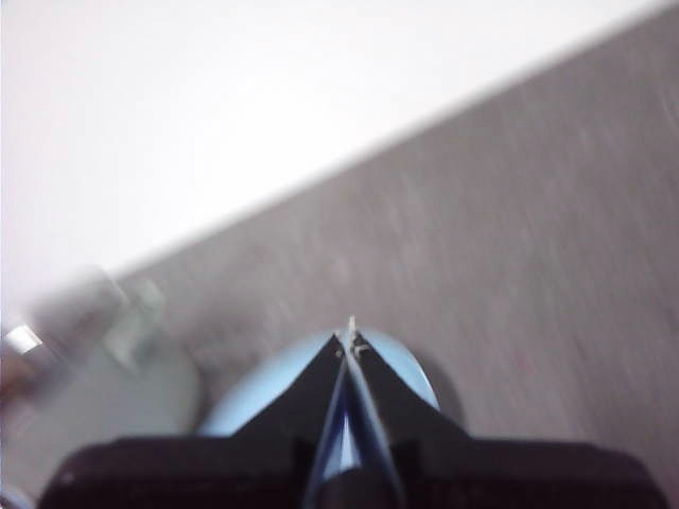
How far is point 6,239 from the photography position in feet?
3.219

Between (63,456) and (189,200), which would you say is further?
(189,200)

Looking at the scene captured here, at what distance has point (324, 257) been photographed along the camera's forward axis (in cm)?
58.6

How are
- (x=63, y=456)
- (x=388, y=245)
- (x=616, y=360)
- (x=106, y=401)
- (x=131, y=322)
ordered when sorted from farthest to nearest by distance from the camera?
(x=388, y=245)
(x=131, y=322)
(x=106, y=401)
(x=63, y=456)
(x=616, y=360)

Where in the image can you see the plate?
(277, 384)

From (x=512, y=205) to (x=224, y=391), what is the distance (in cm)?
33.1

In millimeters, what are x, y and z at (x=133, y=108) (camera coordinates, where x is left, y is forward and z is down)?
(358, 801, -241)

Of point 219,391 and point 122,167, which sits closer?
point 219,391

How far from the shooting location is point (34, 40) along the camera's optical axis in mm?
736

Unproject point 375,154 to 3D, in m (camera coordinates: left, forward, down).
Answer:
(-0.045, 0.789, -0.163)

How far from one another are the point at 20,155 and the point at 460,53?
0.782 metres

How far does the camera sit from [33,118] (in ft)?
2.695

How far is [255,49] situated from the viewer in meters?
0.727

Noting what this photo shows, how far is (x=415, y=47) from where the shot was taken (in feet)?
2.280

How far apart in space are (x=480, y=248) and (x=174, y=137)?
0.603 metres

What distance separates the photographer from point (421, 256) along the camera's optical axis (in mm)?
475

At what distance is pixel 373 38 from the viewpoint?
69.7cm

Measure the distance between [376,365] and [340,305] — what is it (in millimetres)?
372
